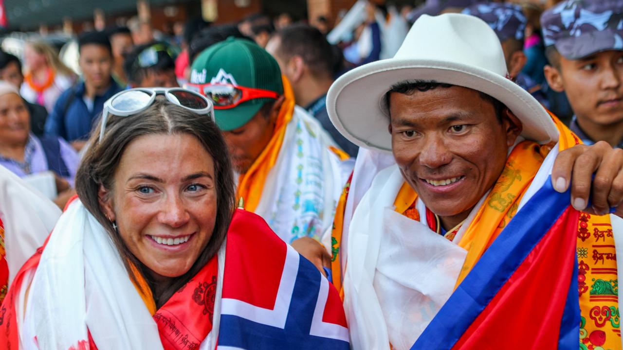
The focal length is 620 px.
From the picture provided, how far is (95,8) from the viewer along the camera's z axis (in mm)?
21062

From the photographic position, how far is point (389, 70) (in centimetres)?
209

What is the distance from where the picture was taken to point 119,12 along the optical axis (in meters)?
21.3

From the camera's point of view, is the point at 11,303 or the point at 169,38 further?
the point at 169,38

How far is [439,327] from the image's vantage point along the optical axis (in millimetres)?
1913

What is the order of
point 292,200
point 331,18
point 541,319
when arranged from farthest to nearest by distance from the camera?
point 331,18
point 292,200
point 541,319

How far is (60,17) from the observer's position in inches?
923

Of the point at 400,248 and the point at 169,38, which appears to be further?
the point at 169,38

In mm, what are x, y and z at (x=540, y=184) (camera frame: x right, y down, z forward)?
(724, 30, 1973)

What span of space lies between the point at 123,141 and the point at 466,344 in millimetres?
1262

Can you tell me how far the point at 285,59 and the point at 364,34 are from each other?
4.84 metres

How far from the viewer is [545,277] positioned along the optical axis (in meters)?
1.86

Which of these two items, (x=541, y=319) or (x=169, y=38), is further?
(x=169, y=38)

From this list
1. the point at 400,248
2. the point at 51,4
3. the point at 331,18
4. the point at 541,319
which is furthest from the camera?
the point at 51,4

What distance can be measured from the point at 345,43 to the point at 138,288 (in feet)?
27.8

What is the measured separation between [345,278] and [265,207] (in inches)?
36.7

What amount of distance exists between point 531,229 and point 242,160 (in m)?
1.67

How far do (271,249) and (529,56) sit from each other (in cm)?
454

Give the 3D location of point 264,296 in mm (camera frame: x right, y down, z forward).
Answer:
(-156, 406, 2078)

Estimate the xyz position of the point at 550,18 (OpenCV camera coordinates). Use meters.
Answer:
(1.15, -0.76, 3.02)

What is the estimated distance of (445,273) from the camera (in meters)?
2.04

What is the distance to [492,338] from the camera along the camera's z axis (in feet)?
6.10

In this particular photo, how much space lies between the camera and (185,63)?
4832 mm
